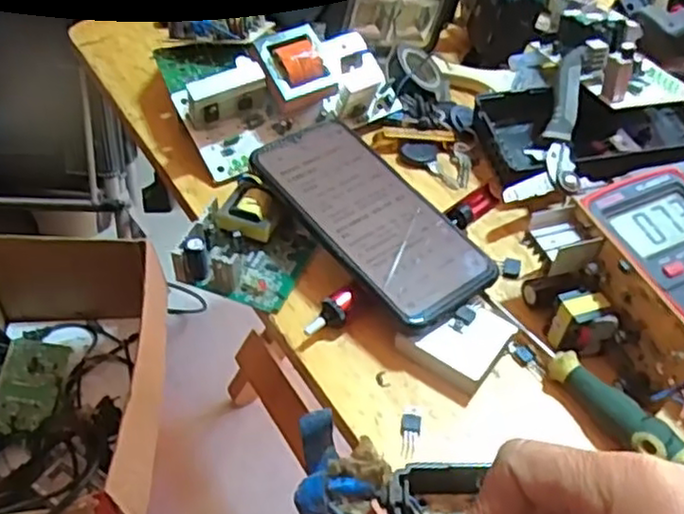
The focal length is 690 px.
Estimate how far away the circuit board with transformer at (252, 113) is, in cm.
53.2
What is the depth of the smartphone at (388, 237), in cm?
43.4
